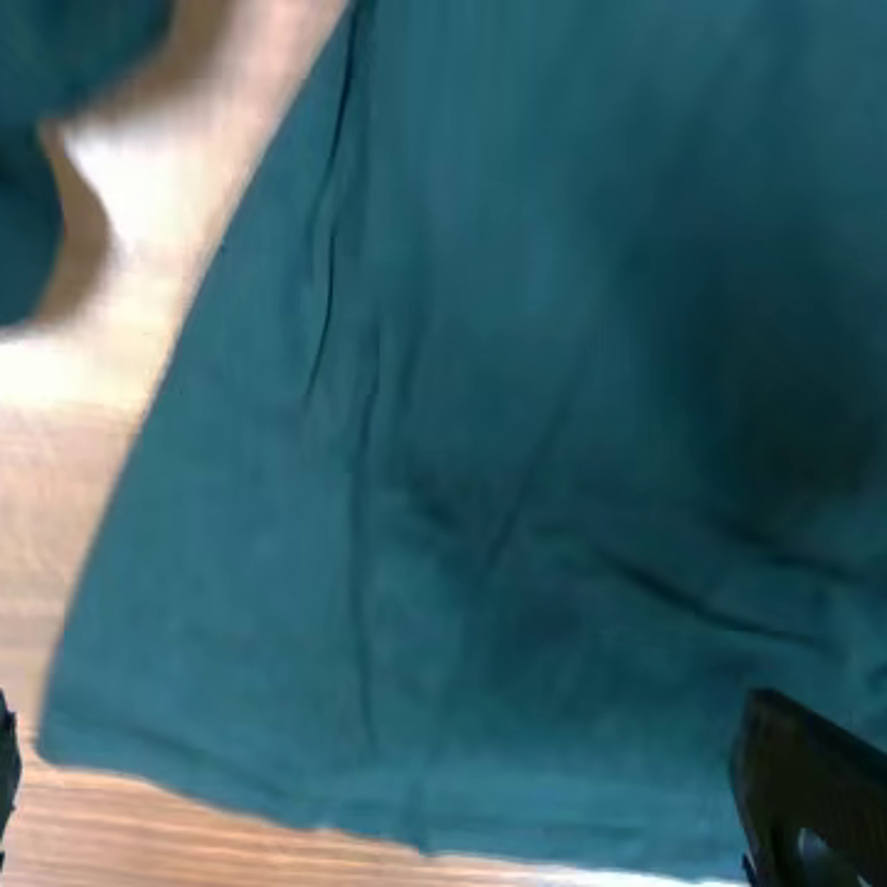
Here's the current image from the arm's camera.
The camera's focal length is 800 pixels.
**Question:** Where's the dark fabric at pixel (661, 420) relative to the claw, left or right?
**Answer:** Right

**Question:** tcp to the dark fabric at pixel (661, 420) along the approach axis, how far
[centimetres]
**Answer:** 17.9 cm

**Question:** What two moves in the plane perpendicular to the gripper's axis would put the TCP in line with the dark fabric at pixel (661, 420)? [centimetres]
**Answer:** 9.7 cm right; 4.0 cm down

